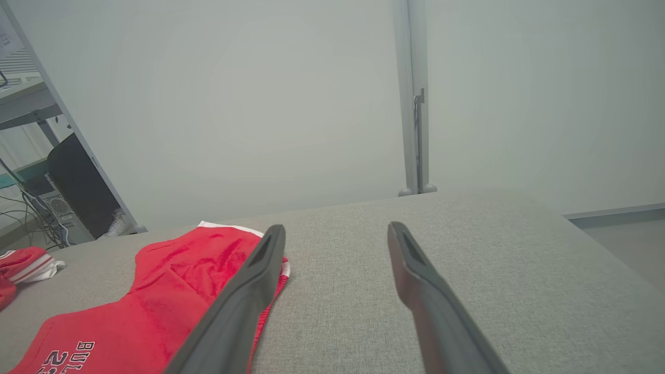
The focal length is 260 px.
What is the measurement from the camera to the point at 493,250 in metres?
0.290

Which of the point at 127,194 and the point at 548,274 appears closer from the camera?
the point at 548,274

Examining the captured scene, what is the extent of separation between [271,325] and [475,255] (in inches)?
9.16

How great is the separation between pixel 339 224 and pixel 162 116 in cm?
63.0

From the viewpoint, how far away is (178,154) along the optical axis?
0.754 meters

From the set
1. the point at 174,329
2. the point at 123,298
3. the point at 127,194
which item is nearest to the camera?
the point at 174,329

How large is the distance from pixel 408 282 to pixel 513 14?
28.13 inches

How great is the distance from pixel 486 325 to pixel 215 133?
730 mm

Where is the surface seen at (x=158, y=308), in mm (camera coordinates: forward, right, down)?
(279, -192, 134)

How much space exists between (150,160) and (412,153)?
774mm

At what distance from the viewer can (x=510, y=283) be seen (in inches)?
9.78

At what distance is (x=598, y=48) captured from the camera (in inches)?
21.44

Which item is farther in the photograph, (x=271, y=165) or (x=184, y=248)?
(x=271, y=165)

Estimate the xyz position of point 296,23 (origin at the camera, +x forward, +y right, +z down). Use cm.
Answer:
(58.6, -8.4, -37.8)

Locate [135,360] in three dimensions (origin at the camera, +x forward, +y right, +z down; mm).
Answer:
(233, -185, 164)

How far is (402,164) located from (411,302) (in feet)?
2.186

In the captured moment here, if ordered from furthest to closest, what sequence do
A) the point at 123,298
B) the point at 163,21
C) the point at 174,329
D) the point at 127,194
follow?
1. the point at 127,194
2. the point at 163,21
3. the point at 123,298
4. the point at 174,329

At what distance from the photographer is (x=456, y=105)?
64.2 centimetres

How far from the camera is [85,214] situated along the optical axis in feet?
3.729

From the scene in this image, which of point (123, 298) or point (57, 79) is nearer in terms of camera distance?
point (123, 298)

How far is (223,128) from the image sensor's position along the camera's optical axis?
70.8 cm

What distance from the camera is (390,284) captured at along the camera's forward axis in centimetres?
27.4

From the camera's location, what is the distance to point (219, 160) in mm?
753
